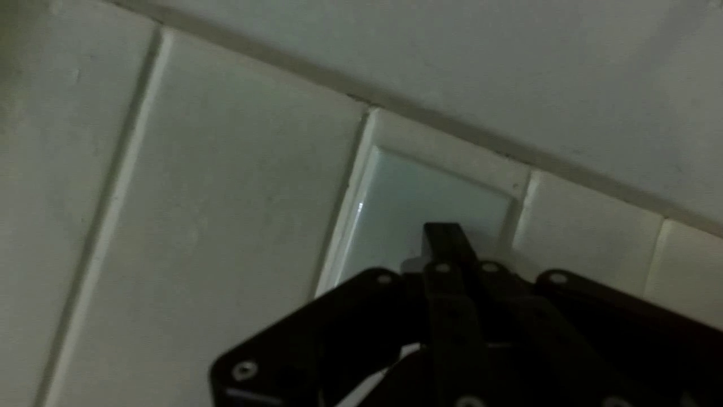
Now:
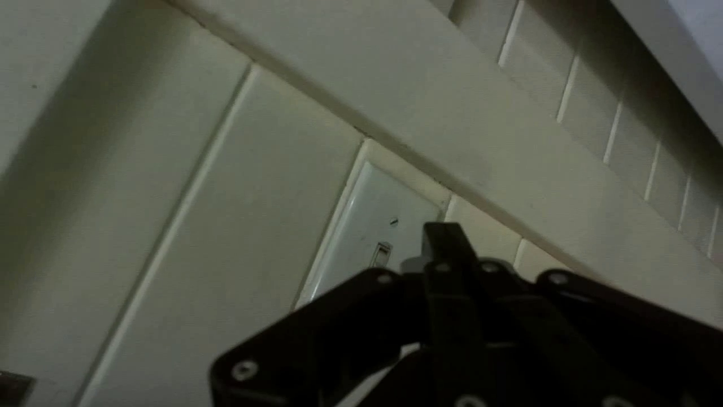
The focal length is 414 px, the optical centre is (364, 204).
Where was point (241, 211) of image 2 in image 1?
[184, 253]
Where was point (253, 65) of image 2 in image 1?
[163, 30]
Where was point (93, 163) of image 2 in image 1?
out of view
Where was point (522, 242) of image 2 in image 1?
[665, 223]
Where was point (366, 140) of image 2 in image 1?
[372, 111]
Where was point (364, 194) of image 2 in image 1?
[376, 197]
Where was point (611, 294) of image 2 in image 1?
on the gripper
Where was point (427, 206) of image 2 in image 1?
[488, 195]
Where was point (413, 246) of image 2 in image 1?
hidden
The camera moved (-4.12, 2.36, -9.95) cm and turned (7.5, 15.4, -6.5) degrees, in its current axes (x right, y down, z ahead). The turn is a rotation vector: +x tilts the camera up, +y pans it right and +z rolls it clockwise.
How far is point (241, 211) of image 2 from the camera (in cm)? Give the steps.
Same point in image 1: (184, 253)
Lens distortion: small
With the camera's turn undone = (184, 253) rotated by (-7.5, -15.4, 6.5) degrees = (14, 291)
Parallax in x = 14 - 241 = -227 px
Pixels from centre = 14 - 364 = -350 px
Depth = (focal length * move right - pixels from centre * move ahead) / parallax = (414 * (-4.12) - (-350) * (-9.95)) / (-227) = (-1705.68 - 3482.5) / (-227) = -5188.18 / (-227) = 22.9 cm
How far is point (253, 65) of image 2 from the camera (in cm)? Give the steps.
Same point in image 1: (163, 30)
Lens distortion: small
With the camera's turn undone = (163, 30) rotated by (-7.5, -15.4, 6.5) degrees = (40, 35)
Parallax in x = 40 - 253 = -213 px
Pixels from centre = 40 - 364 = -324 px
Depth = (focal length * move right - pixels from centre * move ahead) / parallax = (414 * (-4.12) - (-324) * (-9.95)) / (-213) = (-1705.68 - 3223.8) / (-213) = -4929.48 / (-213) = 23.1 cm
